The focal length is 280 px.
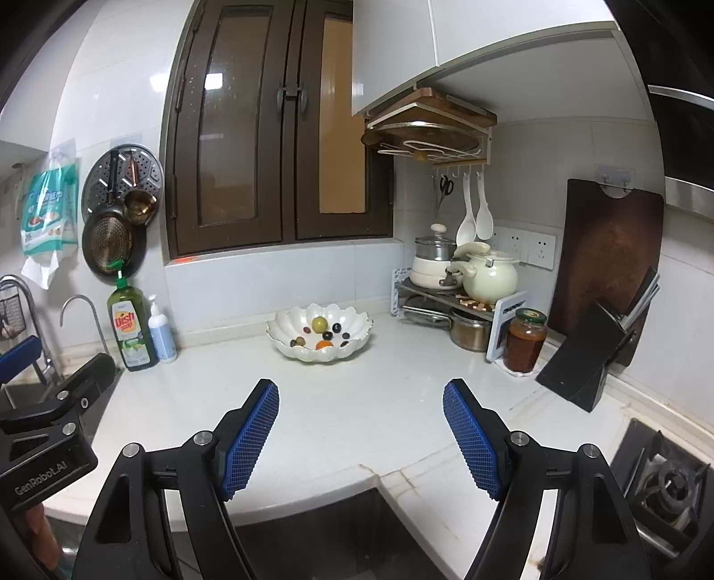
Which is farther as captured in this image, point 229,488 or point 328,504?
point 328,504

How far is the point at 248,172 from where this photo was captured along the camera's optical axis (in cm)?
71.8

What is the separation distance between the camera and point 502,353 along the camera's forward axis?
2.143 ft

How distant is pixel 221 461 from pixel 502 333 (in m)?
0.679

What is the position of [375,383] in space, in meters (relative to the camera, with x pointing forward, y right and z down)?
(0.586, 0.031, 0.168)

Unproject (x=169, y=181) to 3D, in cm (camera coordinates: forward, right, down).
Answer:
(59.8, -55.7, -36.5)

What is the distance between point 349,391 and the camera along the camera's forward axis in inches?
21.92

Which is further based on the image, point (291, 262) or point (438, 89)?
point (291, 262)

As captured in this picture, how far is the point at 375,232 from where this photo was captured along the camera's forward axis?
0.958 metres

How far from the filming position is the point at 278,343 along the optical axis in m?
0.631

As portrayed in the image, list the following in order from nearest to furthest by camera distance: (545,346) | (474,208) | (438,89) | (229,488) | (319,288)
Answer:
(229,488) → (438,89) → (545,346) → (474,208) → (319,288)

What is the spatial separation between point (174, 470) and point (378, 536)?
1.769ft

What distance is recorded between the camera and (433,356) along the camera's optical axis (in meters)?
0.692

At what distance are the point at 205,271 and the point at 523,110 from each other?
975 mm

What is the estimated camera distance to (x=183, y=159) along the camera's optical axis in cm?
60.2

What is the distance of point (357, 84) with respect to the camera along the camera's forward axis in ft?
2.088

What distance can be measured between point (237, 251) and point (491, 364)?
77.4cm

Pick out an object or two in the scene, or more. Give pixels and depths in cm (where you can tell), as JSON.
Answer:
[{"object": "pot rack", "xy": [451, 304], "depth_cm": 71.4}, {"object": "jar", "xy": [526, 340], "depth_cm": 55.7}, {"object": "black knife block", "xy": [588, 357], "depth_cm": 42.1}, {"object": "stove burner", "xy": [660, 481]}, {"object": "yellow-green fruit", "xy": [318, 324], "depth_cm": 78.9}, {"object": "white scalloped bowl", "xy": [285, 328], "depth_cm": 77.7}]
